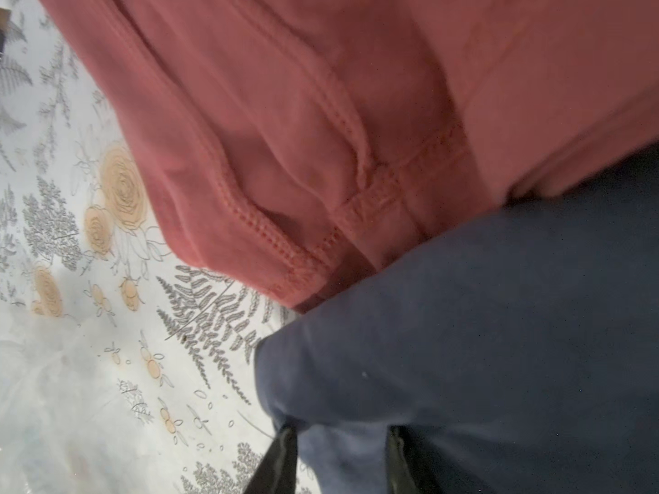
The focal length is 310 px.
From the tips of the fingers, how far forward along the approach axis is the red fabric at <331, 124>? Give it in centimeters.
1.3 centimeters.
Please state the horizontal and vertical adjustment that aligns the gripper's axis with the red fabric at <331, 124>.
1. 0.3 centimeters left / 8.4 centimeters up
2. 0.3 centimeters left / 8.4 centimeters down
1
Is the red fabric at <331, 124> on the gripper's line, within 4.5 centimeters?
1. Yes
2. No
2
